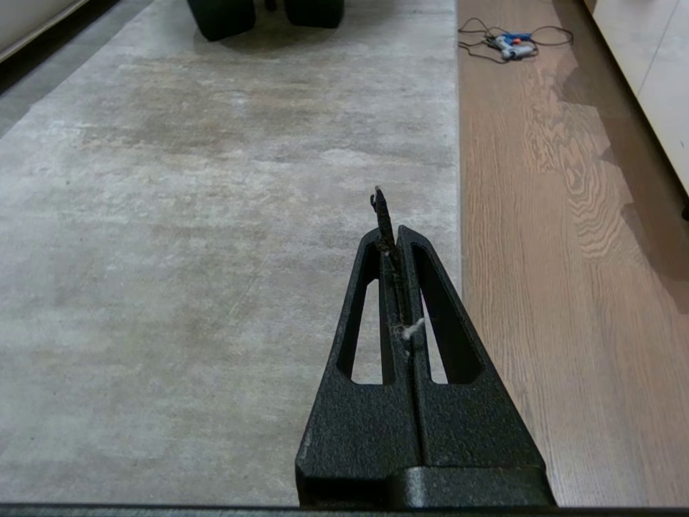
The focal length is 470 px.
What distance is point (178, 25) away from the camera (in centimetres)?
199.0

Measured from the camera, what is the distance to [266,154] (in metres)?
1.320

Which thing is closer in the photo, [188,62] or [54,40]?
[188,62]

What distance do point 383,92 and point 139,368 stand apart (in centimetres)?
110.5

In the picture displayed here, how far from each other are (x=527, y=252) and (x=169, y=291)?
0.783 m

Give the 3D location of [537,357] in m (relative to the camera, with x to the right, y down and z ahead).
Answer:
(0.354, 0.183, 0.840)

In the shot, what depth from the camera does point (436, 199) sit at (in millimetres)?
1147

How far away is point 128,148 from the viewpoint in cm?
137.3

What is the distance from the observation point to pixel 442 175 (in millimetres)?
1212

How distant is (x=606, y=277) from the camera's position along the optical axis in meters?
0.955

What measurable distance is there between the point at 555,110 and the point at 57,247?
4.656 ft

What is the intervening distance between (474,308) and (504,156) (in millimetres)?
538

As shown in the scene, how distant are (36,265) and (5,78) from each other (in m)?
1.085

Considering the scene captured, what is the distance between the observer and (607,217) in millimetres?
1074

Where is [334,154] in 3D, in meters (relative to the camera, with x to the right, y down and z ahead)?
(-0.028, -0.290, 1.302)

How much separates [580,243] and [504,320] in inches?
11.60

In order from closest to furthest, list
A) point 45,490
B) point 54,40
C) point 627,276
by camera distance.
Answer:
point 45,490, point 627,276, point 54,40

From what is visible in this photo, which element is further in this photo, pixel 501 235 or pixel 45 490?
pixel 501 235

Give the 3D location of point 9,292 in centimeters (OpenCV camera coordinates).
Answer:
(-73.3, 7.5, 102.5)

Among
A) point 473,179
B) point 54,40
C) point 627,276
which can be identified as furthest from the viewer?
point 54,40

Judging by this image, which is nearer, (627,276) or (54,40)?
(627,276)

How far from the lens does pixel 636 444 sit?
0.723 meters

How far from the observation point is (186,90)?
1597 millimetres
